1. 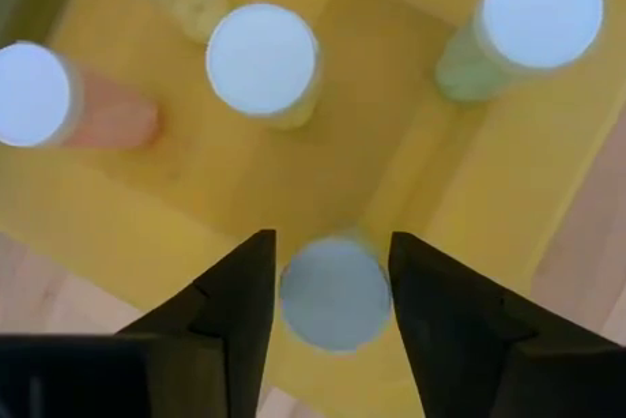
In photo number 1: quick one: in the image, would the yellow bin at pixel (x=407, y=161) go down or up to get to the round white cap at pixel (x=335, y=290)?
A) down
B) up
A) down
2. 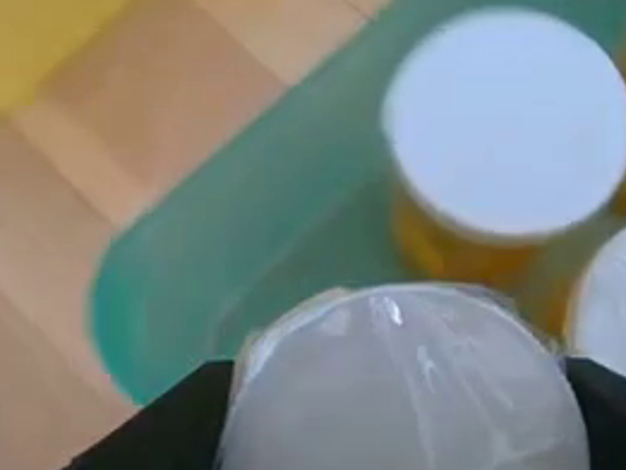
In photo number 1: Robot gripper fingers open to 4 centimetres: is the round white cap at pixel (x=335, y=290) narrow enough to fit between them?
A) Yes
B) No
A) Yes
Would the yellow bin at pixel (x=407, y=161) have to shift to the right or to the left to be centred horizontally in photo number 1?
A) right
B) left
B) left
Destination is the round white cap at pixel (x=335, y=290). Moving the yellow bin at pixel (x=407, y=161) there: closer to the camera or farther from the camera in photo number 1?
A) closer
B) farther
A) closer
